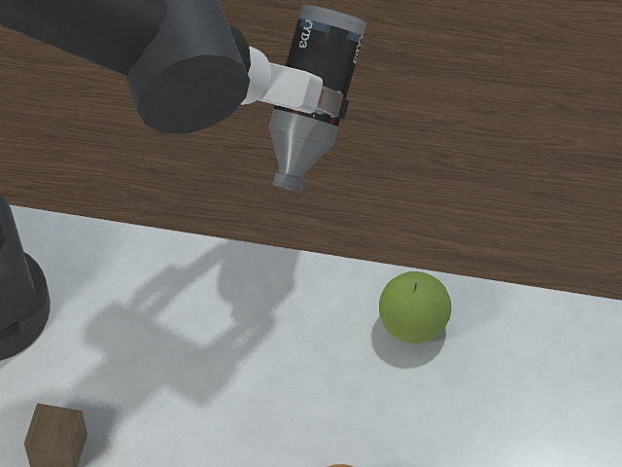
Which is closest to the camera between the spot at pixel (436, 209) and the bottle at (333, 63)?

The bottle at (333, 63)

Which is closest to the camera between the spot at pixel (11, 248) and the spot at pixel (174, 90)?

The spot at pixel (174, 90)

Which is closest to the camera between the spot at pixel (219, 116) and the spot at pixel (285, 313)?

The spot at pixel (219, 116)

